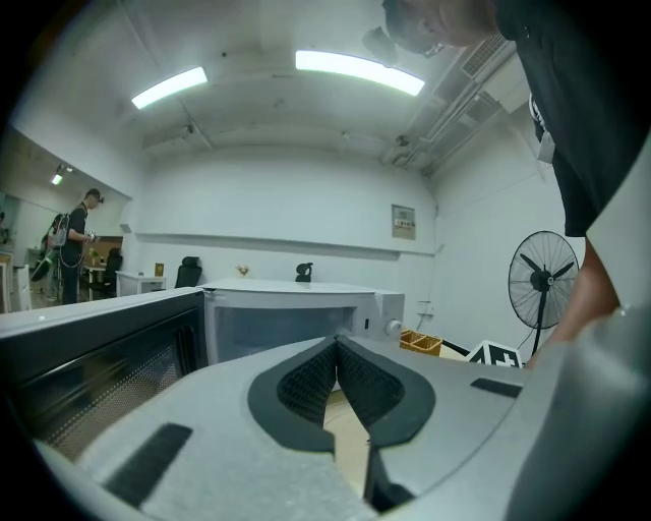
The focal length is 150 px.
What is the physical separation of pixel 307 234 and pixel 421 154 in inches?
88.57

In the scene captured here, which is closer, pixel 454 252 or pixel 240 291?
pixel 240 291

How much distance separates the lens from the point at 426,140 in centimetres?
166.9

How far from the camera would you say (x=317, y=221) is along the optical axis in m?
2.072

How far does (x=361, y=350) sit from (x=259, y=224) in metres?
2.188

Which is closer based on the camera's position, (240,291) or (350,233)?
(240,291)

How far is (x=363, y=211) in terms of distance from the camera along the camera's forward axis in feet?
7.118

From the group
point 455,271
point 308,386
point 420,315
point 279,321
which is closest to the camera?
point 308,386

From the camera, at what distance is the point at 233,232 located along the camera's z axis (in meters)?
1.921

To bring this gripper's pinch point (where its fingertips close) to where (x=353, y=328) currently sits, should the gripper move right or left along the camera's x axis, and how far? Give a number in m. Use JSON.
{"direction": "right", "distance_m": 0.047}

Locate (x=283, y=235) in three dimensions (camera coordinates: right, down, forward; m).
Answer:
(-0.613, -0.331, 2.003)

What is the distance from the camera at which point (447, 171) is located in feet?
6.428

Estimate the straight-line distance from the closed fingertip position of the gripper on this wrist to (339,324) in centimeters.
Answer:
31.9

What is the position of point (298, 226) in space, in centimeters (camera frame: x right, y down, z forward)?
(-41.3, -45.8, 203.5)

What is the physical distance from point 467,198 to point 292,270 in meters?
2.639

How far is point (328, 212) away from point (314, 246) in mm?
522

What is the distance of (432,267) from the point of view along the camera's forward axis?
7.463 ft

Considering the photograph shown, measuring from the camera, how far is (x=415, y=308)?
219.1 cm

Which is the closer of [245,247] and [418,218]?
[245,247]

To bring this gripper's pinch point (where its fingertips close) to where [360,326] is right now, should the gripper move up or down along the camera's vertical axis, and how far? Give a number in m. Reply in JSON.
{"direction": "down", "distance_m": 0.095}

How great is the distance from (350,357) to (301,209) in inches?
84.58

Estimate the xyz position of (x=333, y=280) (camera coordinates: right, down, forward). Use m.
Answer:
(0.057, 0.280, 2.108)

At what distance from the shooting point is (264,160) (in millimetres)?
2032

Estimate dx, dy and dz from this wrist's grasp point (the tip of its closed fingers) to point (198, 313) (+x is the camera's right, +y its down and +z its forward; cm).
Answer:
(-18.9, 2.2, 6.1)

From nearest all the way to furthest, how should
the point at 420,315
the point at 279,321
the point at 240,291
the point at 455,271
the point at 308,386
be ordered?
the point at 308,386, the point at 240,291, the point at 279,321, the point at 455,271, the point at 420,315

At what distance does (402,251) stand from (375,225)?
57.7 centimetres

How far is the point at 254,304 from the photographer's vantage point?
0.231 m
